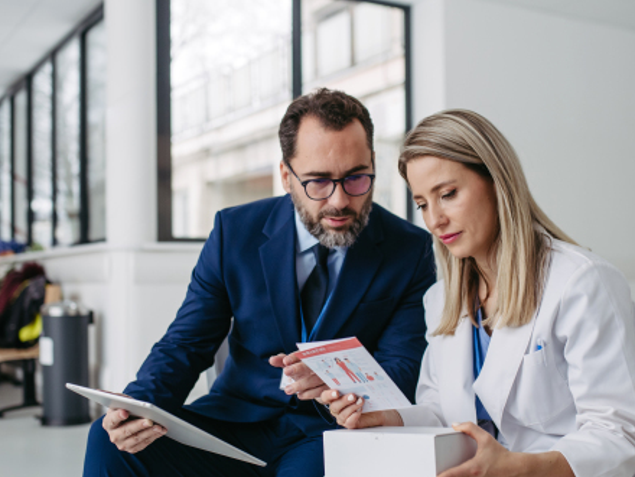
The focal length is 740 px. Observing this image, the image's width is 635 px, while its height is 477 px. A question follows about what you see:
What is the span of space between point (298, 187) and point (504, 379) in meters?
0.75

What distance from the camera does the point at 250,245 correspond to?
195 centimetres

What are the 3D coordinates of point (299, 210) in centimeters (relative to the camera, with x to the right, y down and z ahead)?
(-5, -7, 189)

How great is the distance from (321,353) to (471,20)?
183 inches

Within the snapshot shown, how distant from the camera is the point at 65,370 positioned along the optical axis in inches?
180

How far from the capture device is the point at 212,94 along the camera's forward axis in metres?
5.26

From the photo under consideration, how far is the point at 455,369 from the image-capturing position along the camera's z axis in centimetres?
156

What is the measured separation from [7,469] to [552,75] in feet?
15.5

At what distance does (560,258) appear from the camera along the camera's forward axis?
4.54 ft

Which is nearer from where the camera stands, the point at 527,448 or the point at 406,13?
the point at 527,448

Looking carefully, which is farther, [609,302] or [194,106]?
[194,106]

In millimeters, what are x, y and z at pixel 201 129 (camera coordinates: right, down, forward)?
(-806, -758, 5200)

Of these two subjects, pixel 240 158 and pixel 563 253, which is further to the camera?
pixel 240 158

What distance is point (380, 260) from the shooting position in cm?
192

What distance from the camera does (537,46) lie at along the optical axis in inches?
229

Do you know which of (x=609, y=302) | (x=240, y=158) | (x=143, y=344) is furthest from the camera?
(x=240, y=158)

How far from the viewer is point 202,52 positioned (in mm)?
5187

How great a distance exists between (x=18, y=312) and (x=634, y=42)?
542 centimetres

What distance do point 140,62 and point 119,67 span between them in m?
0.13

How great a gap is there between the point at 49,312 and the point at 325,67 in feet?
8.72

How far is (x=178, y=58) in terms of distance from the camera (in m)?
5.03

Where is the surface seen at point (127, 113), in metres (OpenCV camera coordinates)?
(-1.15, -0.76, 4.56)

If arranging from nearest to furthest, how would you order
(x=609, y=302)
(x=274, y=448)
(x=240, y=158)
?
(x=609, y=302) → (x=274, y=448) → (x=240, y=158)
